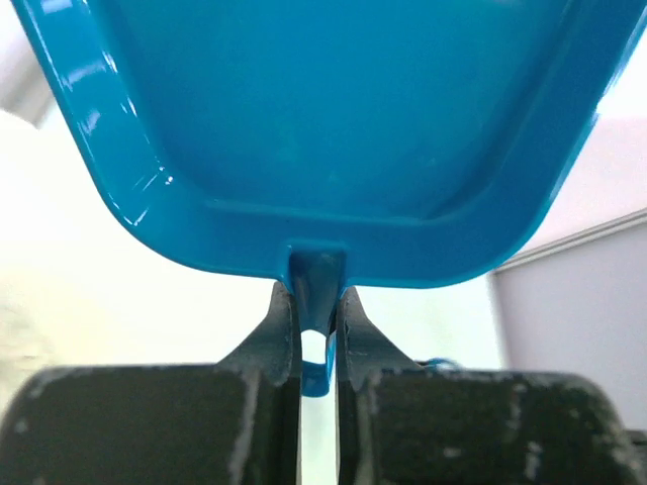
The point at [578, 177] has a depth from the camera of 0.90 m.
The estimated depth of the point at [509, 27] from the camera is 0.09 m.
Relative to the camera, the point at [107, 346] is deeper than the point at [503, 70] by 0.35 m.
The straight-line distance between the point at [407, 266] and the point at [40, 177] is 0.50 m.
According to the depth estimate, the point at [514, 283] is 1.19 m from the camera.
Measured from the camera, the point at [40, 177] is 0.45 m away.
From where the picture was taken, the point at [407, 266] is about 0.12 m away.
